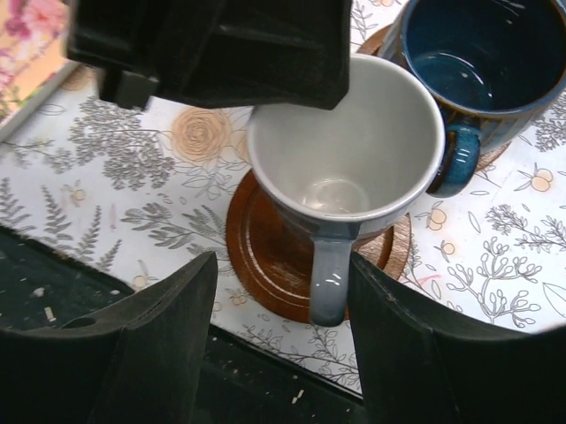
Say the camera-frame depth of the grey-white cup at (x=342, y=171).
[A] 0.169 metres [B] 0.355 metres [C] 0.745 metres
[A] 0.169 metres
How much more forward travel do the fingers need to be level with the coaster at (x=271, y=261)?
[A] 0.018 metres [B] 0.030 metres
[B] 0.030 metres
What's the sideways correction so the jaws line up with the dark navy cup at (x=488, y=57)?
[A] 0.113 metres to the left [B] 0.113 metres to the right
[B] 0.113 metres to the right
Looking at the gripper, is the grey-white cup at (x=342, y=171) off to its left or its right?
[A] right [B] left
[A] right
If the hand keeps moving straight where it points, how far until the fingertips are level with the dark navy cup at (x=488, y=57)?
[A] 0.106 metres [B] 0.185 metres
[A] 0.106 metres
